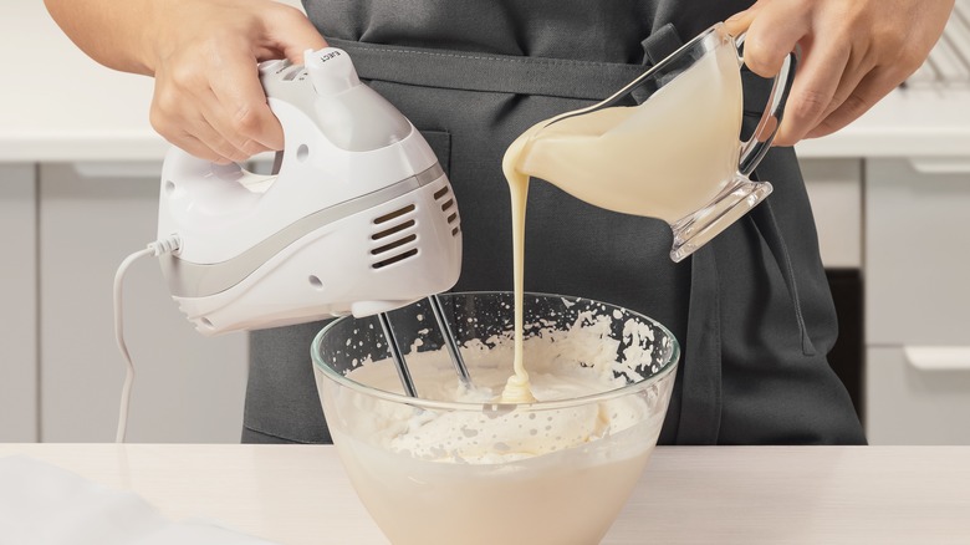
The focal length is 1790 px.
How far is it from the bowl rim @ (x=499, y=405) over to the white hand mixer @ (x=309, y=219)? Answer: Approximately 17.9 cm.
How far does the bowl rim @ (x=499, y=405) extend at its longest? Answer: Around 21.8 cm, longest side.
